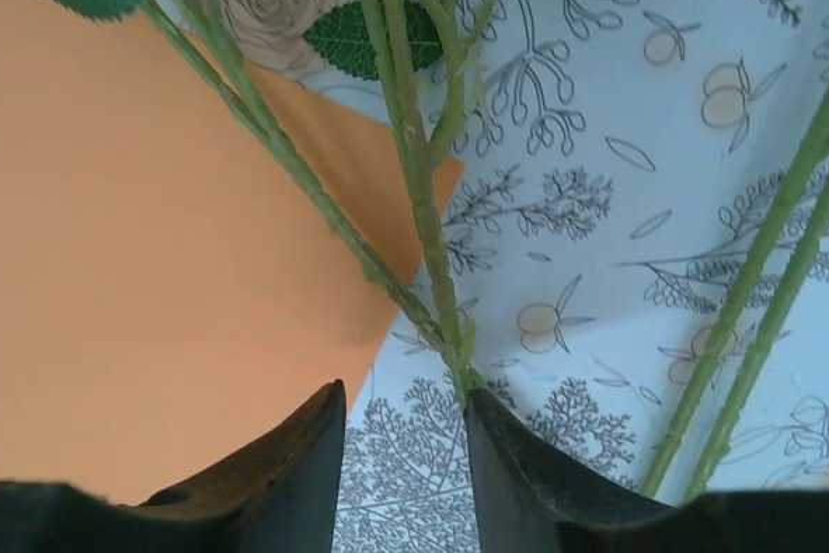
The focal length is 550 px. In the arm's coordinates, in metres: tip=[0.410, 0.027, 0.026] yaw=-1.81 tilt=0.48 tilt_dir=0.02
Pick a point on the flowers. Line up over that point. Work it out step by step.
Flowers: at (429, 204)
Where the gripper would land: (412, 373)
Error right in the image: about 0.004 m
Error up in the image: about 0.049 m
Image right, in the arm's axes = (cos(yaw), sin(yaw)) = (cos(-1.81), sin(-1.81)) = (-0.237, -0.972)
Image up, in the arm's axes = (-sin(yaw), cos(yaw)) = (0.972, -0.237)
Move = error right * image right + error up * image up = 0.004 * (-0.237, -0.972) + 0.049 * (0.972, -0.237) = (0.047, -0.016) m
Target = tip + move = (0.410, 0.027) + (0.047, -0.016) = (0.457, 0.011) m
Distance to move = sqrt(0.047^2 + (-0.016)^2) = 0.050 m
Lined up already (within 0.02 m)? 0.050 >= 0.02, so no
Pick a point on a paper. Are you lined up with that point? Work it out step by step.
Paper: at (128, 274)
Where the gripper would land: (412, 373)
Error right in the image: about -0.083 m
Error up in the image: about 0.028 m
Image right, in the arm's axes = (cos(yaw), sin(yaw)) = (cos(-1.81), sin(-1.81)) = (-0.237, -0.972)
Image up, in the arm's axes = (-sin(yaw), cos(yaw)) = (0.972, -0.237)
Move = error right * image right + error up * image up = -0.083 * (-0.237, -0.972) + 0.028 * (0.972, -0.237) = (0.047, 0.074) m
Target = tip + move = (0.410, 0.027) + (0.047, 0.074) = (0.457, 0.101) m
Distance to move = sqrt(0.047^2 + 0.074^2) = 0.088 m
Lined up (within 0.02 m)? 0.088 >= 0.02, so no
